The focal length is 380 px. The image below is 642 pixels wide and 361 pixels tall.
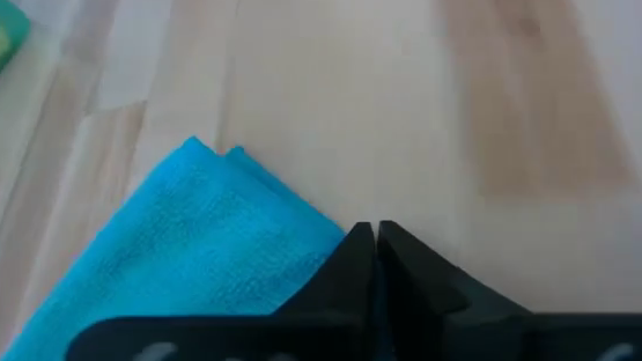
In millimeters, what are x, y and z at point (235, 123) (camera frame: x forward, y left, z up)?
(107, 24, 16)

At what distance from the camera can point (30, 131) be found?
0.14 metres

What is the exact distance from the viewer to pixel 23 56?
16.1cm

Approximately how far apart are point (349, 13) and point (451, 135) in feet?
0.15

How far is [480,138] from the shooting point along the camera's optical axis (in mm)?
80

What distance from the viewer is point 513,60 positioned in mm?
82

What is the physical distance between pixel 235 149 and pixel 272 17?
43mm

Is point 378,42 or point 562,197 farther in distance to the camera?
point 378,42

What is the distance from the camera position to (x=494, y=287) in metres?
0.07

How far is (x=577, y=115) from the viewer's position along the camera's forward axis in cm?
7.3

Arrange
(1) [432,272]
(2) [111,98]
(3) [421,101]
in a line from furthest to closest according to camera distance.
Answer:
(2) [111,98], (3) [421,101], (1) [432,272]

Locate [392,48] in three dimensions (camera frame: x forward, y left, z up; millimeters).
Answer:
(95, -18, 34)

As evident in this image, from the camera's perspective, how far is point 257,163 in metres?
0.10

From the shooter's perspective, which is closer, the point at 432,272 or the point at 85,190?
the point at 432,272

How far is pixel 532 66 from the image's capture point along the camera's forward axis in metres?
0.08

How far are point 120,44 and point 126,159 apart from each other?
48 mm

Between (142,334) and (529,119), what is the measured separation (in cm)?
7.8

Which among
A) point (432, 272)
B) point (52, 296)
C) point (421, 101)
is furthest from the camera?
point (52, 296)

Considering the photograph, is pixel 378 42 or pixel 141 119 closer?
pixel 378 42

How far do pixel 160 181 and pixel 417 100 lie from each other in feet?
0.24

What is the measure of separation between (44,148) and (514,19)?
0.15 metres

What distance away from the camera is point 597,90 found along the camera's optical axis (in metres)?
0.07

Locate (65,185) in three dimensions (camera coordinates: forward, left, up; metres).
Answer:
(0.127, 0.084, -0.002)
